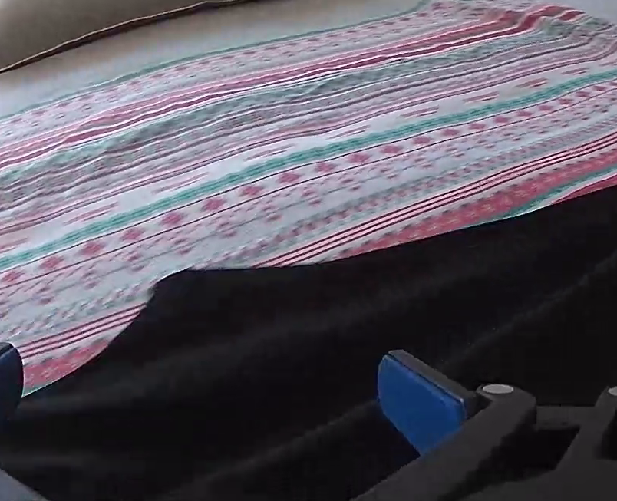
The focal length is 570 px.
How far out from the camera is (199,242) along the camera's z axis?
0.346 meters

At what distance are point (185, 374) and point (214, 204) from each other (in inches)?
6.26

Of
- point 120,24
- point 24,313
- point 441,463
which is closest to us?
point 441,463

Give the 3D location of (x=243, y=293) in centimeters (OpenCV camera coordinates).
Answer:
(-3.1, 2.1, 27.8)

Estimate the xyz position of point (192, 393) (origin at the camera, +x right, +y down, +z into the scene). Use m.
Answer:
(-0.048, 0.061, 0.235)

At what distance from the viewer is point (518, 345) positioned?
246 mm

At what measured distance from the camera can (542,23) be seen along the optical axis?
638 mm

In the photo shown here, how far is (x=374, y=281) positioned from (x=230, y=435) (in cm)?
10.2

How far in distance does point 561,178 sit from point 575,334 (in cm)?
15.8

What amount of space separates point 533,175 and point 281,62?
1.086 feet

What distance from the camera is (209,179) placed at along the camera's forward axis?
0.405 metres

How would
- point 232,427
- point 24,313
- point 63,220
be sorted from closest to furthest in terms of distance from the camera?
point 232,427
point 24,313
point 63,220

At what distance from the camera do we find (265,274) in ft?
0.957

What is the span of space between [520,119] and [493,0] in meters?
0.389

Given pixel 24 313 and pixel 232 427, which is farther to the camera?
pixel 24 313

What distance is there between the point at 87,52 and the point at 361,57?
15.70 inches

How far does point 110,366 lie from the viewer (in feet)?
0.818

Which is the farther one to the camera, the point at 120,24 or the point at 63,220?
the point at 120,24

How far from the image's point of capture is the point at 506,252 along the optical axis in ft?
0.978

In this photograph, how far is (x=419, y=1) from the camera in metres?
0.761

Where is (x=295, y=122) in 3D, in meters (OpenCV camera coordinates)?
(-0.010, -0.107, 0.474)

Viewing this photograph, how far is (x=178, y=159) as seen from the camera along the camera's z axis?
0.436 metres

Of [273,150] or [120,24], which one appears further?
[120,24]
